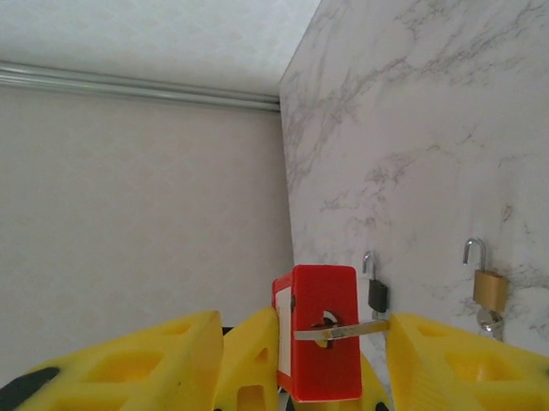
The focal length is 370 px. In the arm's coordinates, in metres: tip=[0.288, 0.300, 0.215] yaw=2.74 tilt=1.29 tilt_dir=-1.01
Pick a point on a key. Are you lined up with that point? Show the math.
Key: at (342, 332)
Where the gripper would land if lowered straight down: (357, 327)
Error right in the image ≈ -0.005 m
Error up in the image ≈ -0.002 m
Image right, in the arm's axes = (cos(yaw), sin(yaw)) = (cos(2.74), sin(2.74)) = (-0.920, 0.391)
Image up, in the arm's axes = (-sin(yaw), cos(yaw)) = (-0.391, -0.920)
Move = error right · image right + error up · image up = -0.005 · (-0.920, 0.391) + (-0.002) · (-0.391, -0.920) = (0.005, 0.000) m
New position = tip + move = (0.288, 0.300) + (0.005, 0.000) = (0.293, 0.300) m
Distance to move = √(0.005² + 0.000²) = 0.005 m
Lined up (within 0.02 m)? 0.005 < 0.02, so yes
